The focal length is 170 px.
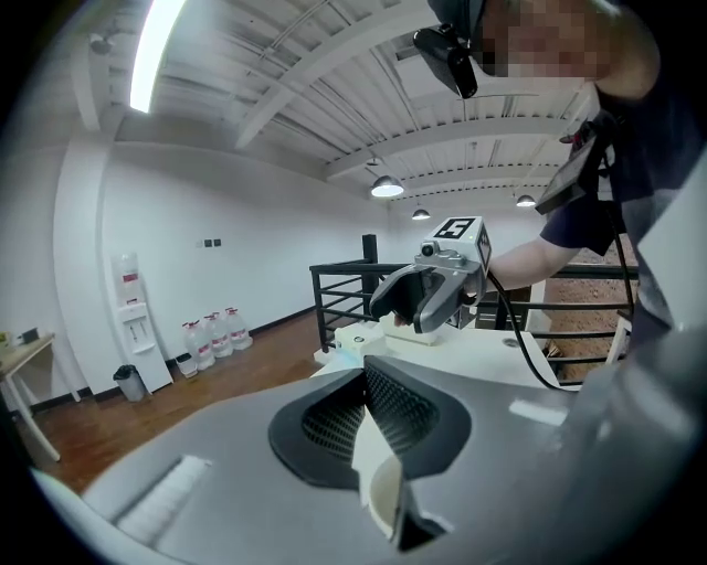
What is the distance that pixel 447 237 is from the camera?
8.64 inches

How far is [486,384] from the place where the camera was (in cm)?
5.6

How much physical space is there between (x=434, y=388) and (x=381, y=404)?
38 millimetres

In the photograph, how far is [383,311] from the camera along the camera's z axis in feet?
0.65

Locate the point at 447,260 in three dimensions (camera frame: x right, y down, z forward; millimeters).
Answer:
(121, -15, 206)

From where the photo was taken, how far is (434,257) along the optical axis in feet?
0.73

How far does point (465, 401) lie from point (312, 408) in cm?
6.3

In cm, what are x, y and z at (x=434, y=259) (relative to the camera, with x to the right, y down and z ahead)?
(10.9, -1.8, 22.2)

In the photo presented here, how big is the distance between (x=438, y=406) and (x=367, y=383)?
2.00 inches

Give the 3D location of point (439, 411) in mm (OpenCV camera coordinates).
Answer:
(31, 52, 48)

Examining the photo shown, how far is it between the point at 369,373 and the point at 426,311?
8.8 cm

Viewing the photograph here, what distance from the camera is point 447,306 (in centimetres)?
16.6

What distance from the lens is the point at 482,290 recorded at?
0.654 feet

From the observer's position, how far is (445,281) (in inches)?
7.10

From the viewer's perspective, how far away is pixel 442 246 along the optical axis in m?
0.23

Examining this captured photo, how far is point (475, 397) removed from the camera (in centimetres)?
5.0
